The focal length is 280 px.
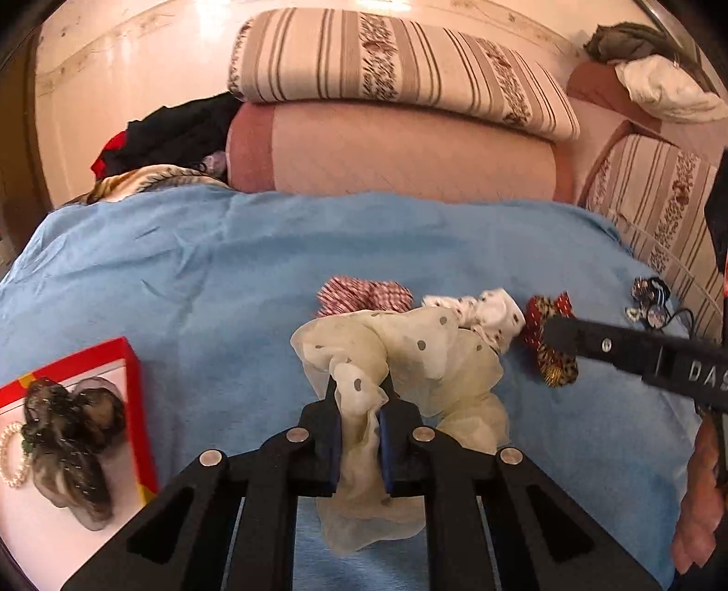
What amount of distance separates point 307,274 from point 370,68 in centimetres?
38.0

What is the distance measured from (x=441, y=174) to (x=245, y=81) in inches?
16.12

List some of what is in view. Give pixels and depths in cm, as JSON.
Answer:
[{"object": "blue blanket", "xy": [201, 273], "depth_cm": 27.4}, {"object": "cream dotted scrunchie", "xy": [409, 361], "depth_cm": 12.2}, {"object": "red box", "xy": [132, 366], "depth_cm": 15.7}]

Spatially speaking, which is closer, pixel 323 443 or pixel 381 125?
pixel 323 443

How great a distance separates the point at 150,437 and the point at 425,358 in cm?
19.0

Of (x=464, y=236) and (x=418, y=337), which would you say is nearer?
(x=418, y=337)

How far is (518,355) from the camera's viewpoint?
0.228m

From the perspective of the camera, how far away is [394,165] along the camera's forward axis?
1.624 ft

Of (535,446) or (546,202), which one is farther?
(546,202)

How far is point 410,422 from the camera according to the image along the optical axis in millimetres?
84

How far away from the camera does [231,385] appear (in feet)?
0.600

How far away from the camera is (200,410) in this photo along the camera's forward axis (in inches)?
6.44

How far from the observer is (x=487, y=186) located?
1.743ft

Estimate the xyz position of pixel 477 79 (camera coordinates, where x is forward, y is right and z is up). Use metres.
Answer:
(0.400, 0.219, 0.420)

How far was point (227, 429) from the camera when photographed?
15.8cm

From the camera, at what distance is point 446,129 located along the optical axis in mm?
474

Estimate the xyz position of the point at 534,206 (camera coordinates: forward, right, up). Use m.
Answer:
(0.527, 0.376, 0.200)

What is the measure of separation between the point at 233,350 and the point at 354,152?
1.370ft
